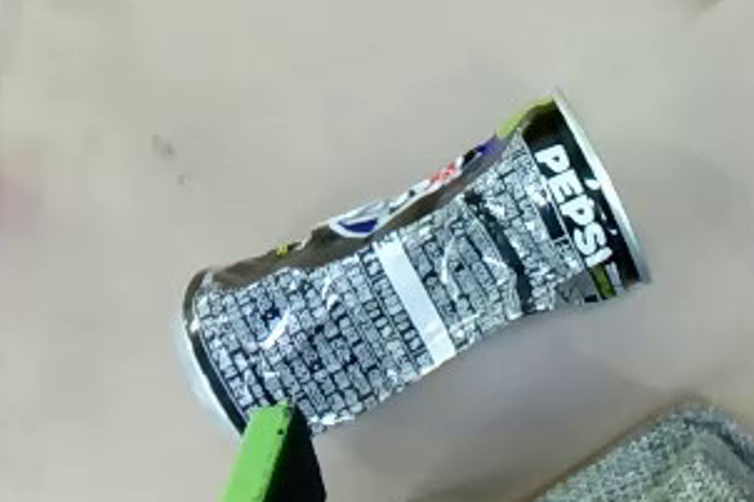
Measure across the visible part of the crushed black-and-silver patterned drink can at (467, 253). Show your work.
Actual size ~ 10.4 cm
Edge pixels: (208, 383), (610, 182)
Apparent size = sqrt((610 - 208)**2 + (383 - 182)**2) = 449 px
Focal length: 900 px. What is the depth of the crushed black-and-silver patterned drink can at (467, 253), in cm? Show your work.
Depth = focal length * actual size / apparent size = 900 * 10.4 / 449 = 20.8 cm
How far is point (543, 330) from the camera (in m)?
0.236
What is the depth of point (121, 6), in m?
0.275
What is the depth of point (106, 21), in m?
0.275
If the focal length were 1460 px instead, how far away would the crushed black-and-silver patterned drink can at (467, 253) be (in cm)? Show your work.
Depth = focal length * actual size / apparent size = 1460 * 10.4 / 449 = 33.8 cm
